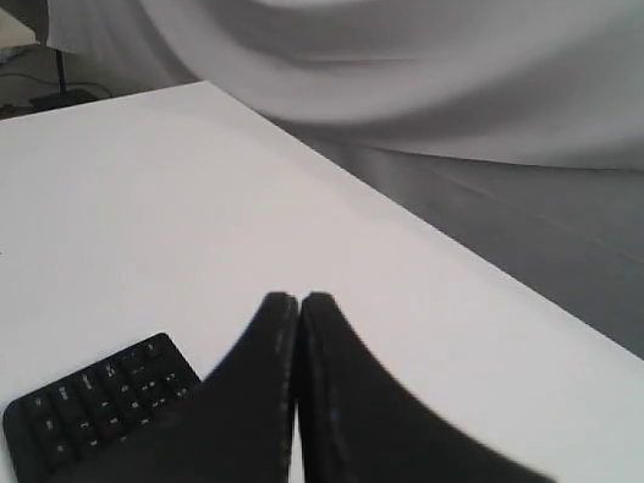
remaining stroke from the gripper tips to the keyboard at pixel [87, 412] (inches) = 11.2
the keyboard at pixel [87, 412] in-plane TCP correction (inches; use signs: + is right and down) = (-6.2, +9.7)
